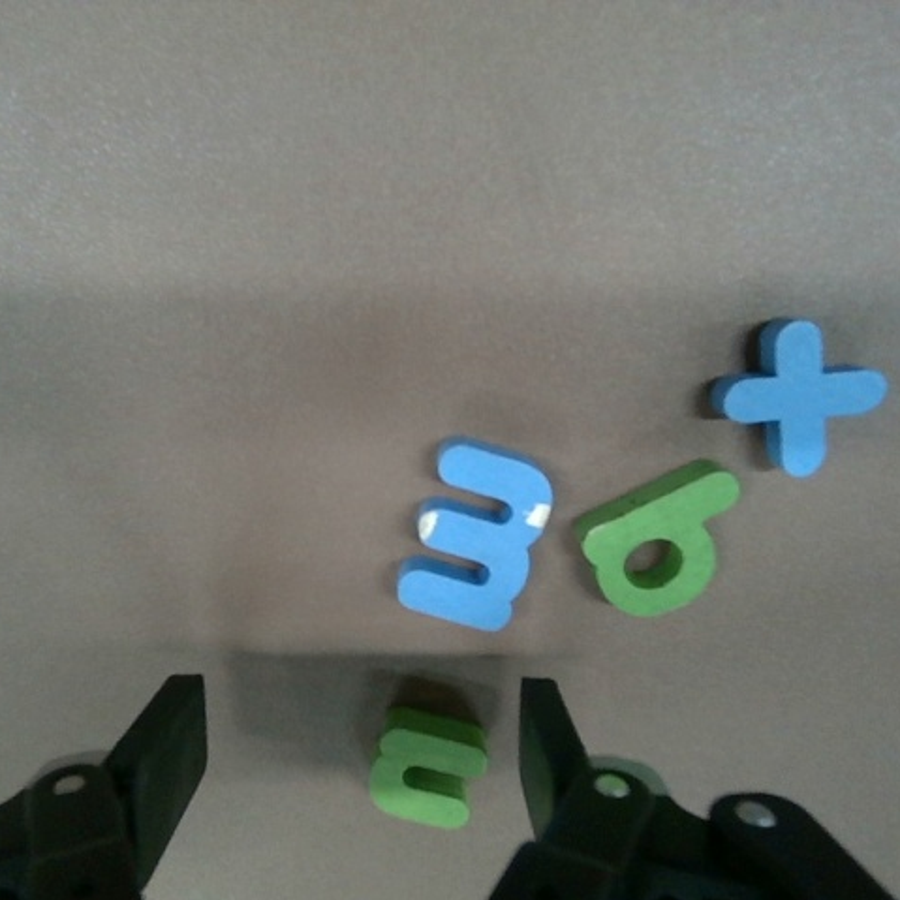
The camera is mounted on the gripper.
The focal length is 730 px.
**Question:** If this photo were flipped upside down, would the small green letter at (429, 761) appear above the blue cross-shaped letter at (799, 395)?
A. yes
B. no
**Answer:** A

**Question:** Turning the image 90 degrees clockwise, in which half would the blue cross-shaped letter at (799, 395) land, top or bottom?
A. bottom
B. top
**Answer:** A

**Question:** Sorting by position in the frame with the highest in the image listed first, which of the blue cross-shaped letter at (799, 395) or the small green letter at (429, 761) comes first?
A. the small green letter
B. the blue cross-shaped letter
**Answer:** B

